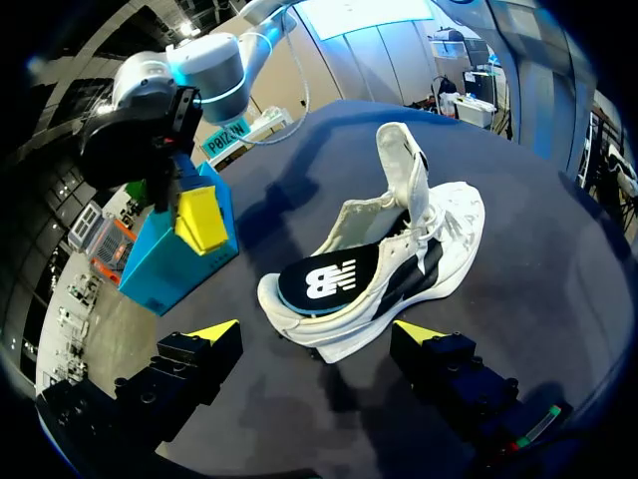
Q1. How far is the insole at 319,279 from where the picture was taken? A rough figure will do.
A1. Somewhere near 7 in.

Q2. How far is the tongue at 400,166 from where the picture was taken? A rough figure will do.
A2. Somewhere near 6 in.

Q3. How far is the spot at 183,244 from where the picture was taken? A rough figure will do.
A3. Somewhere near 14 in.

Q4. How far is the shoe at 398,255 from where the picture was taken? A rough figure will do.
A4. Somewhere near 6 in.

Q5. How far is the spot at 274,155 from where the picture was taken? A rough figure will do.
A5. Somewhere near 27 in.

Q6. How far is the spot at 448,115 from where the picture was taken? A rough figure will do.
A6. Somewhere near 68 in.

